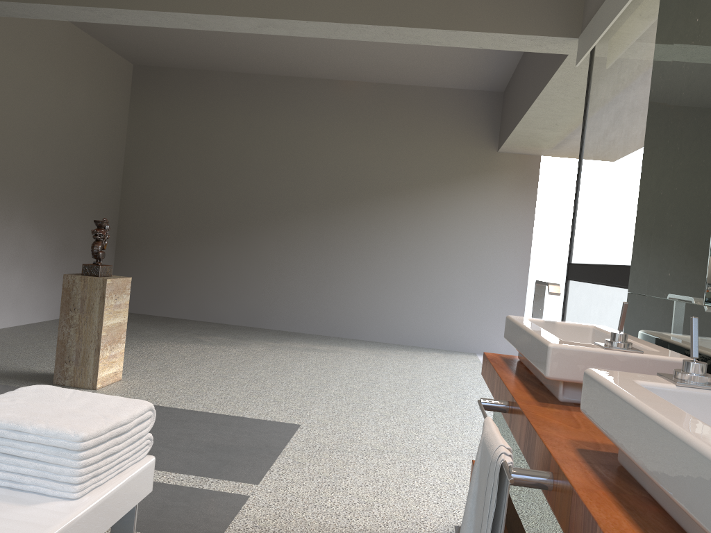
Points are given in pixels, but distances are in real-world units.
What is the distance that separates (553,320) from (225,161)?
5.83m

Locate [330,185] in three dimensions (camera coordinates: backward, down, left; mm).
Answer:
(-7218, -876, 289)

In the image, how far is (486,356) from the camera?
216 centimetres

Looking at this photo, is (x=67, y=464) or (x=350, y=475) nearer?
(x=67, y=464)

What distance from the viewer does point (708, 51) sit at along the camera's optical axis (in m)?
1.66

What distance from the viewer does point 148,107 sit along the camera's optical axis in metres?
7.45

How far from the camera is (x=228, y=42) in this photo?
625 cm

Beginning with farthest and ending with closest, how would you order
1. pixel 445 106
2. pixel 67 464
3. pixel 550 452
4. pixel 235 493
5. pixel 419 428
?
pixel 445 106 → pixel 419 428 → pixel 235 493 → pixel 67 464 → pixel 550 452

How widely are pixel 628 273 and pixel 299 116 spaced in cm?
543

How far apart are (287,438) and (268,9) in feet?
7.94

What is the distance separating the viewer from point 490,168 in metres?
7.02

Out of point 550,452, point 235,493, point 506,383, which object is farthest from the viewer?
point 235,493

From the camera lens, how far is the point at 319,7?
3524mm

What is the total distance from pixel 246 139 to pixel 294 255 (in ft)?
4.92

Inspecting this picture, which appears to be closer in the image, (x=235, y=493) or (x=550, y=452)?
(x=550, y=452)

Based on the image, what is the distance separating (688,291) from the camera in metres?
1.63

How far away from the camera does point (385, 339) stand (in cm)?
716

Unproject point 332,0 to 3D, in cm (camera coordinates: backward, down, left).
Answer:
(-352, -149, 13)

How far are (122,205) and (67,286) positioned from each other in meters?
3.87

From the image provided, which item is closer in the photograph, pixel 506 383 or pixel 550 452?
pixel 550 452

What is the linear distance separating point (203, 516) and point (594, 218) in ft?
12.1

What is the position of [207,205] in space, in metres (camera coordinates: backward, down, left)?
(-7.38, -0.65, 1.78)

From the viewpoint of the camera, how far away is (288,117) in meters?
7.27
